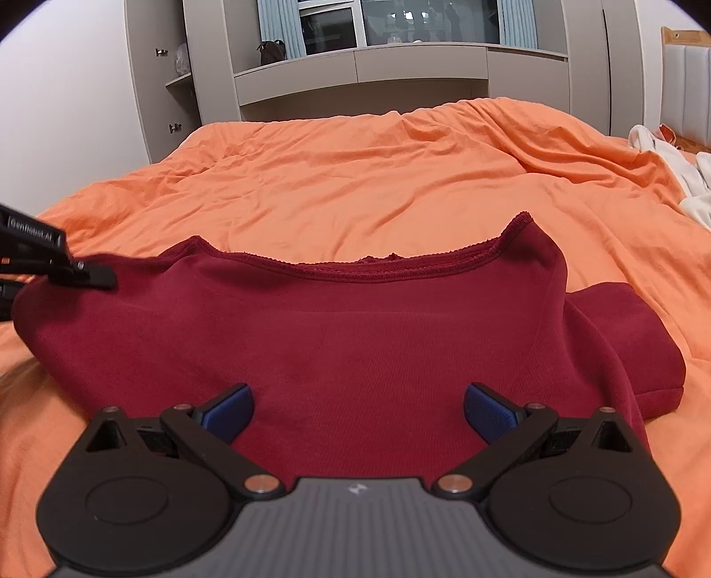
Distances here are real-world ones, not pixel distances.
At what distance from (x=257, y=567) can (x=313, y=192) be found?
605mm

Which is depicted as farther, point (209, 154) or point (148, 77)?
point (148, 77)

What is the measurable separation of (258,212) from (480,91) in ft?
5.053

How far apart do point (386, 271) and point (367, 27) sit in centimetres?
247.0

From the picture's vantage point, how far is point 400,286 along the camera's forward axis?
0.940ft

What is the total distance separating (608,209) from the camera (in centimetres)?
38.0

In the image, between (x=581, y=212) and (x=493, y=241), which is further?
(x=581, y=212)

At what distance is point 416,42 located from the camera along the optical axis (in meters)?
1.247

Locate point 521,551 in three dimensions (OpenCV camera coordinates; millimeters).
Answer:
(25, 38, 36)

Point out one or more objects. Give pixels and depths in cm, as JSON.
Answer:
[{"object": "orange bed cover", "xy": [400, 178], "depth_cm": 59.9}]

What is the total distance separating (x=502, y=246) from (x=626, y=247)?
0.747 feet

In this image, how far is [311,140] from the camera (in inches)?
35.49

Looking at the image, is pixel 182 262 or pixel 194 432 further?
pixel 182 262

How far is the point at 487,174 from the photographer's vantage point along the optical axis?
1.954 feet

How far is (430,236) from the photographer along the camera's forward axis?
39.0 centimetres

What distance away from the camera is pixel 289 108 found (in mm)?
1680

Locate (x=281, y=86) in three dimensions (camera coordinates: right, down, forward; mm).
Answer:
(-429, -1224, 1477)

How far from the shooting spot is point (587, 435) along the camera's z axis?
0.065 m
